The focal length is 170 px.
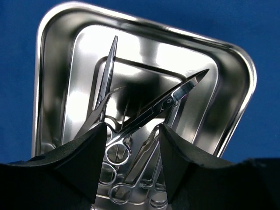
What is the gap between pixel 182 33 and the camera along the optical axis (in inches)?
4.53

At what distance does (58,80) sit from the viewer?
0.16 m

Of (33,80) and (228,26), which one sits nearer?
(228,26)

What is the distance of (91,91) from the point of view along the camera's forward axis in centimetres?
17.4

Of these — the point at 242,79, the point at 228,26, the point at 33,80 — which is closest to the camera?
the point at 242,79

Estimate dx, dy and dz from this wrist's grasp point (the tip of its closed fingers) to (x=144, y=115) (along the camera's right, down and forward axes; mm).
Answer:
(10, -8, 25)

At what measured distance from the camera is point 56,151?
0.09m

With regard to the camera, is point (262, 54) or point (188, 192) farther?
point (262, 54)

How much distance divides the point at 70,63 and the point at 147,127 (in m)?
0.10

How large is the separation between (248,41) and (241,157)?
0.12 metres

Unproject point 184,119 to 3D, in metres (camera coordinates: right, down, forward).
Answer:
(0.047, 0.013, 0.178)

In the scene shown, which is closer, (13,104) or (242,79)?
(242,79)

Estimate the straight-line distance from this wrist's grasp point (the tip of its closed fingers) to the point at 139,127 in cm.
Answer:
3.0

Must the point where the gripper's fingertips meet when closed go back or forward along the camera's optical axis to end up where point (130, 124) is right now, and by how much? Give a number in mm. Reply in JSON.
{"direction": "forward", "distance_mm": 29}

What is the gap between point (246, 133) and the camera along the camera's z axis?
18.2 cm

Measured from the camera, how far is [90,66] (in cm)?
16.6

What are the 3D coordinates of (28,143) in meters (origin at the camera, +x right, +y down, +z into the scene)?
(-0.128, 0.043, 0.198)

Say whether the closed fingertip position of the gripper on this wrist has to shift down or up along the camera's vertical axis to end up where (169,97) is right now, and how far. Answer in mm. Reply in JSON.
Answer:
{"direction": "up", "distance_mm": 26}

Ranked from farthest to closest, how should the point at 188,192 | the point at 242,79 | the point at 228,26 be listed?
the point at 228,26
the point at 242,79
the point at 188,192

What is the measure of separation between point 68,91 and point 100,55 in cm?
5.0

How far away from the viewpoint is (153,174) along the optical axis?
0.20 metres

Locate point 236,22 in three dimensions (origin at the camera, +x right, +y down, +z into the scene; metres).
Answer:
(0.085, -0.074, 0.148)

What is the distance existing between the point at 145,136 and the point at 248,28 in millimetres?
139

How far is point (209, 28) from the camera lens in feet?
0.49

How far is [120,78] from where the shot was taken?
0.17m

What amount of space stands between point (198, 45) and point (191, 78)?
0.100ft

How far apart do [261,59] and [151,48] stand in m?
0.10
